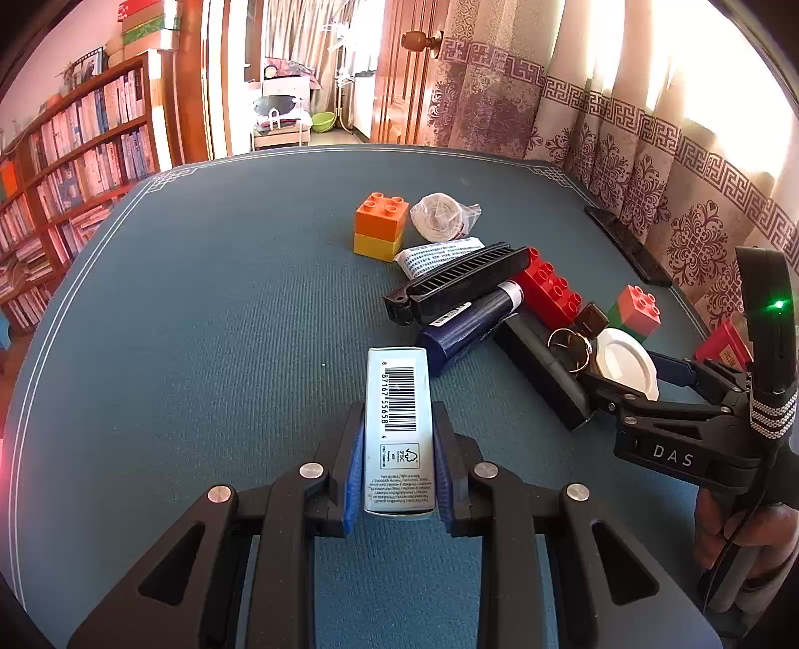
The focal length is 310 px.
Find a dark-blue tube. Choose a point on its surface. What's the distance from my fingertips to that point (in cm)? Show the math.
Where the fingertips would meet: pixel (394, 413), depth ≈ 13.1 cm
Dark-blue tube: pixel (459, 330), depth ≈ 16.1 cm
Ahead = object depth - fingertip depth = 16.1 - 13.1 = 3.0 cm
Right of the fingertips ≈ 3.4 cm
Down from the fingertips ≈ -3.7 cm
Straight-line distance = √(ahead² + right² + down²) = √(3.0² + 3.4² + (-3.7)²) = 5.9 cm
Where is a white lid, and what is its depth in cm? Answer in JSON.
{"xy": [622, 361], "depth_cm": 16.7}
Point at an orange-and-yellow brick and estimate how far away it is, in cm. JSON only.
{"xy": [381, 217], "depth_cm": 20.3}
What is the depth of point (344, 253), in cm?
23.3
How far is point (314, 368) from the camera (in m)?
0.167
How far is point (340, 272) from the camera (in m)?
0.219
